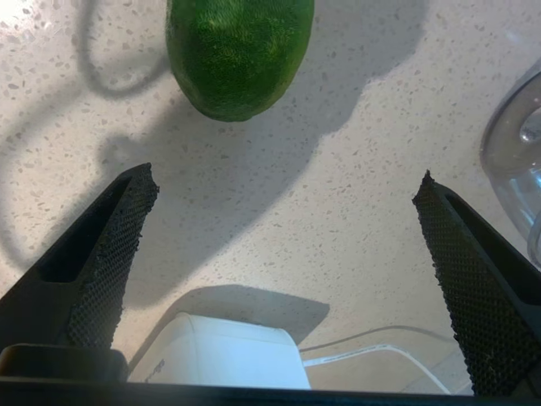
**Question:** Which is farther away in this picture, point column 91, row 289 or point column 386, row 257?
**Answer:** Point column 386, row 257

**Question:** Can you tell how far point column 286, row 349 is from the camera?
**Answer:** 31.3 centimeters

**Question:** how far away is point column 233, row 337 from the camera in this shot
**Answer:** 29.4 centimeters

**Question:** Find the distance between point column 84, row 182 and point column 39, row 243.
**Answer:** 5.5 centimeters

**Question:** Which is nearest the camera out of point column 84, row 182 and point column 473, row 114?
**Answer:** Point column 84, row 182

